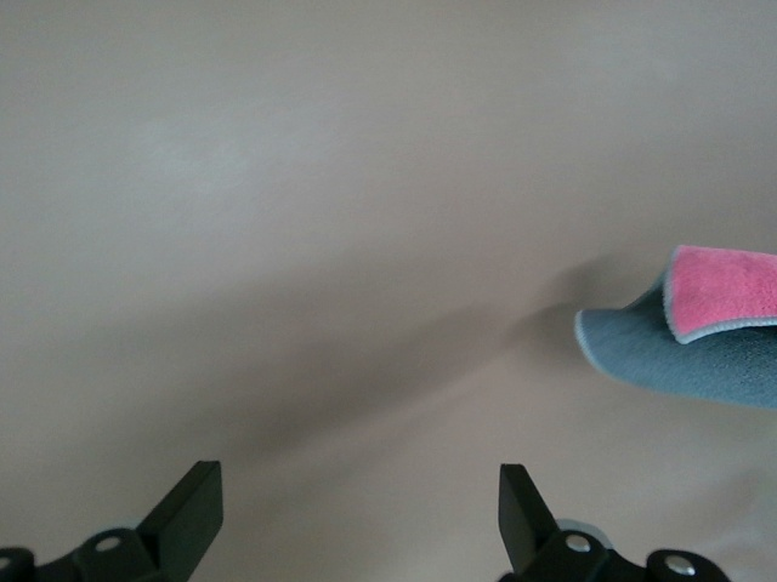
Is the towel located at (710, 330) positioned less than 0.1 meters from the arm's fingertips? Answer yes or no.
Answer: no
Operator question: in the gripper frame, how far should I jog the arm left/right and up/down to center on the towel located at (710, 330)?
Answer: 0.225 meters to the right, then 0.026 meters up
